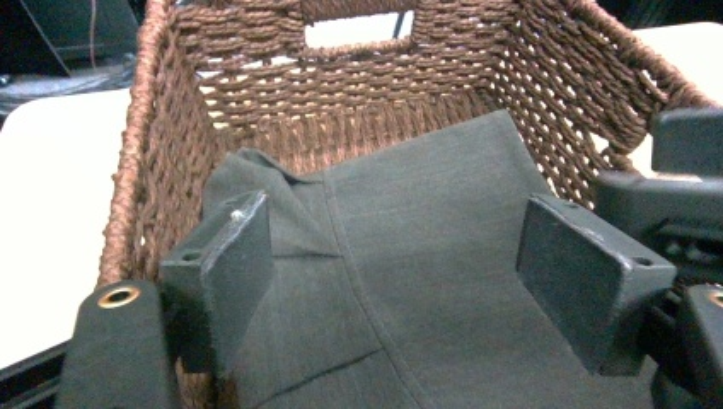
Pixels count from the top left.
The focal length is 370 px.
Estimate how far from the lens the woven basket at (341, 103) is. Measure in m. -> About 0.317 m from the camera.
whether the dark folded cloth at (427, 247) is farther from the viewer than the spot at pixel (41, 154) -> no
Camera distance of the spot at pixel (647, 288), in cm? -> Somewhere near 6.7 cm.
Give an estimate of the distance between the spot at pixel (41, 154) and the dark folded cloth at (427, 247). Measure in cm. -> Roughly 31.5 cm.
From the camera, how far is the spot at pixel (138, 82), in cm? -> Estimated at 16.3 cm.
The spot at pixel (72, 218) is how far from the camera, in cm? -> Close to 26.2 cm.
